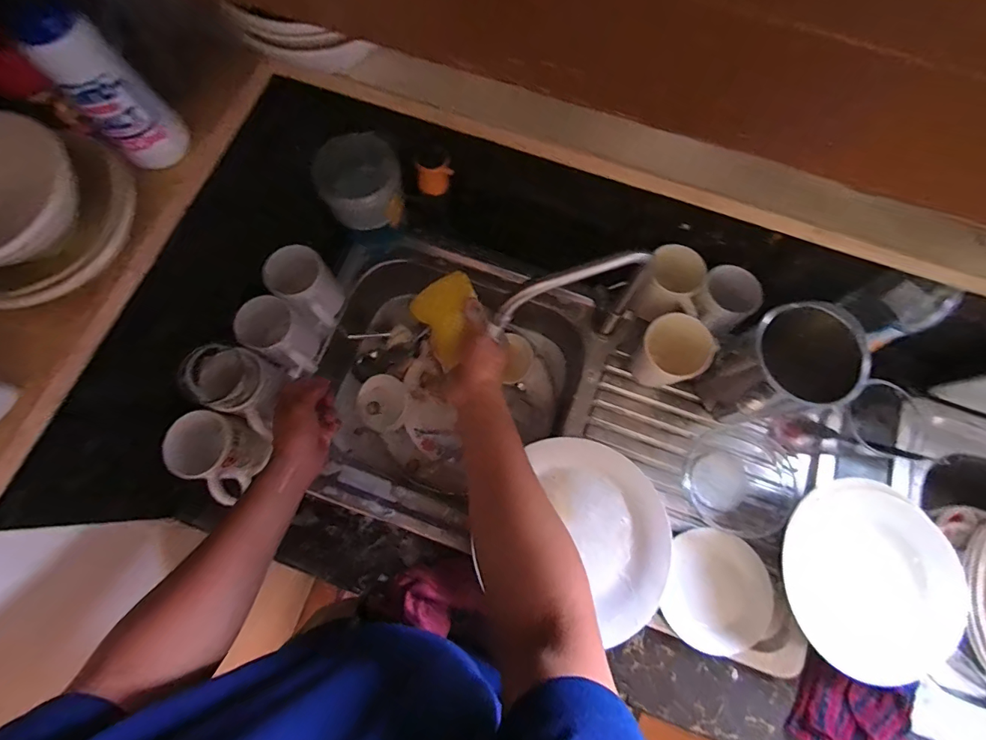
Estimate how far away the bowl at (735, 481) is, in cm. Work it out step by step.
Edges: (681, 481), (798, 481)
Real span: about 15.7 cm
Span in pixels = 798 - 681 = 117 px
Focal length: about 440 px
Distance from the camera = focal length * real span / span in pixels = 440 * 15.7 / 117 = 59.0 cm
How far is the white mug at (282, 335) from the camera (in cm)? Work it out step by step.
Edges: (239, 309), (318, 356)
Real span: about 12.8 cm
Span in pixels = sqrt((318 - 239)^2 + (356 - 309)^2) = 92 px
Distance from the camera = focal length * real span / span in pixels = 440 * 12.8 / 92 = 61.2 cm
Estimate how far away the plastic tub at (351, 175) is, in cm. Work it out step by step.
Edges: (357, 132), (357, 231)
Real span: about 14.1 cm
Span in pixels = 231 - 132 = 99 px
Distance from the camera = focal length * real span / span in pixels = 440 * 14.1 / 99 = 62.7 cm
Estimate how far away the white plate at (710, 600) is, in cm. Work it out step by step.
Edges: (715, 528), (715, 657)
Real span: about 16.3 cm
Span in pixels = 657 - 528 = 129 px
Distance from the camera = focal length * real span / span in pixels = 440 * 16.3 / 129 = 55.6 cm
